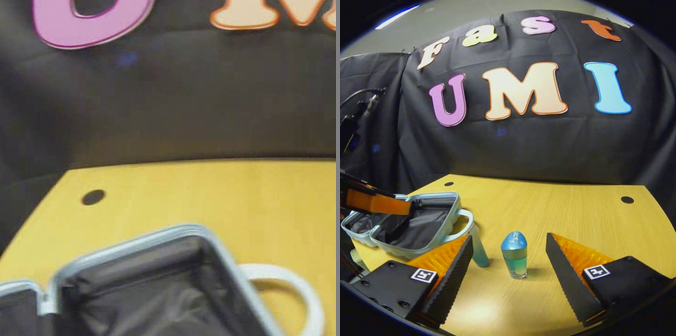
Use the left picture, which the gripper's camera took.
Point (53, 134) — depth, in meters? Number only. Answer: 0.695
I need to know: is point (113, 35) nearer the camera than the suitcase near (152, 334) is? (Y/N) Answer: N
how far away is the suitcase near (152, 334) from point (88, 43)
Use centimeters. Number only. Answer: 57.9
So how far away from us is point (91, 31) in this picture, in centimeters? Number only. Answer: 53.0
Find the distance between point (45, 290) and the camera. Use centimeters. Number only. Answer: 32.2
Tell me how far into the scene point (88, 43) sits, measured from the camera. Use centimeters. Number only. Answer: 54.8
